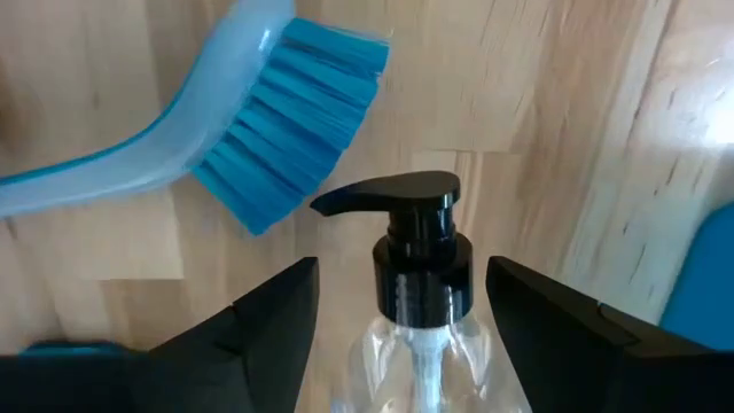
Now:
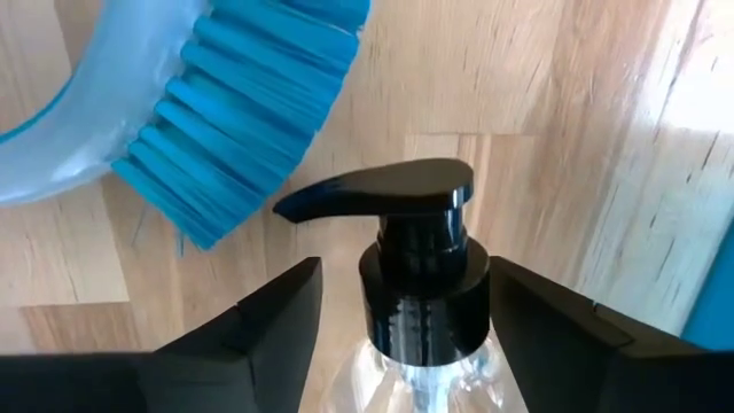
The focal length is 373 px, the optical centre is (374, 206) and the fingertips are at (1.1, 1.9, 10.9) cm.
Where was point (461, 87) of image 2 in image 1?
[459, 115]
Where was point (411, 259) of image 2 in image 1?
[413, 246]
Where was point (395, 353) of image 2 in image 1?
[399, 318]
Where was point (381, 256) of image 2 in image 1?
[389, 244]
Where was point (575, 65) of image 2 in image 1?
[553, 98]
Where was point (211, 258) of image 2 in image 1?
[254, 246]
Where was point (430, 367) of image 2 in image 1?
[427, 329]
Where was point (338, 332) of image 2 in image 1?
[352, 311]
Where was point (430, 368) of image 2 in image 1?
[427, 331]
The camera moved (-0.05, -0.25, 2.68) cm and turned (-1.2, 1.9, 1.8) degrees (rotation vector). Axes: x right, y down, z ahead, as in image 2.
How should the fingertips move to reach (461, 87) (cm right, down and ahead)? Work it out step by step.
Match in image 1: (459, 115)
Lens distortion: small
Corrected for the turn = (459, 115) rotated by (1.2, -1.9, -1.8) degrees = (443, 105)
Disparity in x = 443 - 461 = -18 px
Pixels from centre = 443 - 374 = 69 px
Depth = (focal length * move right - pixels from centre * move ahead) / disparity = (373 * (-0.05) - 69 * 2.68) / (-18) = (-18.65 - 184.92) / (-18) = -203.57 / (-18) = 11.3 cm
Right of the camera = (x - centre x) * depth / focal length = (461 - 374) * 11.3 / 373 = 2.6 cm
Down from the camera = (y - centre y) * depth / focal length = (87 - 206) * 11.3 / 373 = -3.6 cm
Offset = (right, down, depth) - fingertips = (2.6, -3.6, 11.3) - (1.1, 1.9, 10.9) = (1.5, -5.5, 0.4) cm
Would closing now pinch that exact spot? no
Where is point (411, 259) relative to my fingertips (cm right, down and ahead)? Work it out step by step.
Match in image 1: (413, 246)
Lens distortion: small
Corrected for the turn = (413, 246) rotated by (1.2, -1.9, -1.8) degrees = (402, 237)
Disparity in y = 237 - 259 = -22 px
Pixels from centre = 237 - 206 = 31 px
Depth = (focal length * move down - pixels from centre * move ahead) / disparity = (373 * (-0.25) - 31 * 2.68) / (-22) = (-93.25 - 83.08) / (-22) = -176.33 / (-22) = 8.0 cm
Right of the camera = (x - centre x) * depth / focal length = (411 - 374) * 8.0 / 373 = 0.8 cm
Down from the camera = (y - centre y) * depth / focal length = (259 - 206) * 8.0 / 373 = 1.1 cm
Offset = (right, down, depth) - fingertips = (0.8, 1.1, 8.0) - (1.1, 1.9, 10.9) = (-0.3, -0.8, -2.9) cm
Would closing now pinch that exact spot? maybe
